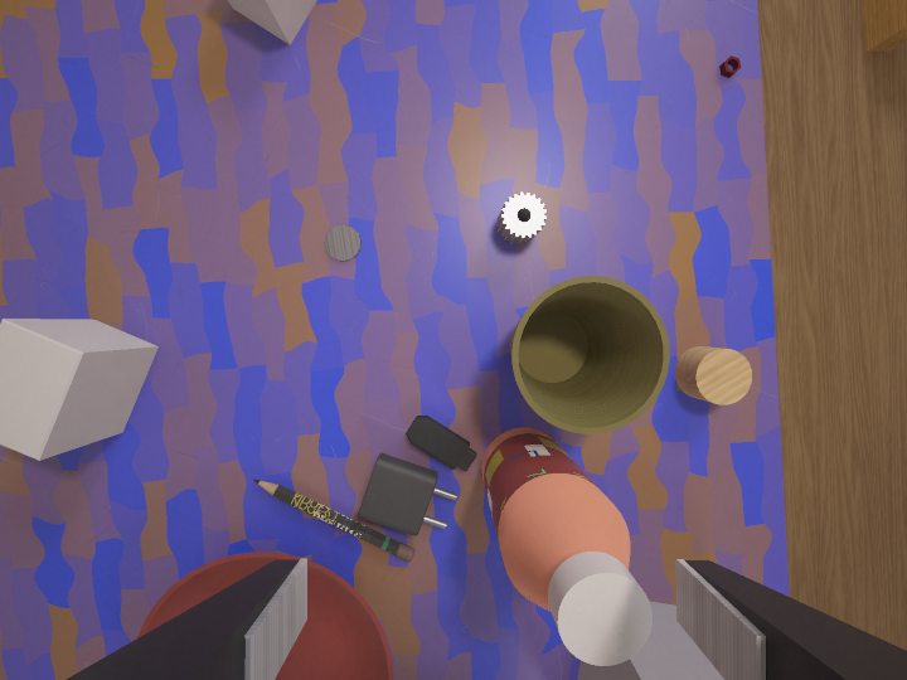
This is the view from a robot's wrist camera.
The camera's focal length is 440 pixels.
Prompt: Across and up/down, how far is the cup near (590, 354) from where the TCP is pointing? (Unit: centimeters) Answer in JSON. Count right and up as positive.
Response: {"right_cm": 7.3, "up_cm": 6.2}

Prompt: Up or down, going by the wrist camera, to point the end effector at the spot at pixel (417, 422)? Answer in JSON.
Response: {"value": "up"}

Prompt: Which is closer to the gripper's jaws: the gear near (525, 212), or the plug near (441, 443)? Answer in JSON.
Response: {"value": "plug"}

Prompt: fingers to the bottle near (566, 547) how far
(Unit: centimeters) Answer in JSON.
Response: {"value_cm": 4.7}

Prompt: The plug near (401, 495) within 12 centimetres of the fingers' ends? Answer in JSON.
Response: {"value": false}

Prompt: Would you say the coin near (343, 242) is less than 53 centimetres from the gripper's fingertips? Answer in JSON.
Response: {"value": true}

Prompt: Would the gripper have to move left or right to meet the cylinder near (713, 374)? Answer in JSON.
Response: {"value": "right"}

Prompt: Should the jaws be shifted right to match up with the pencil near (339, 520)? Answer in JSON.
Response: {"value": false}

